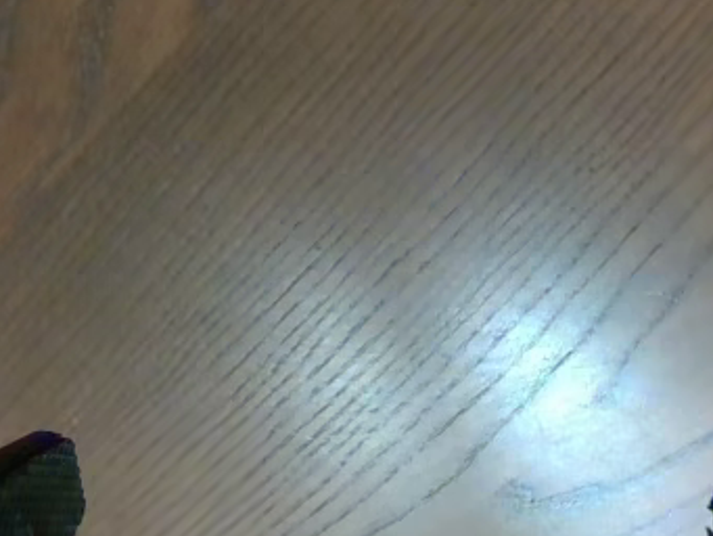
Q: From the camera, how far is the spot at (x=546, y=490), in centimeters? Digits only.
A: 24.6
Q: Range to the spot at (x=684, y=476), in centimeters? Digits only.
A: 24.5
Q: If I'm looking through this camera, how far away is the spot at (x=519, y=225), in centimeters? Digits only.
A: 20.2
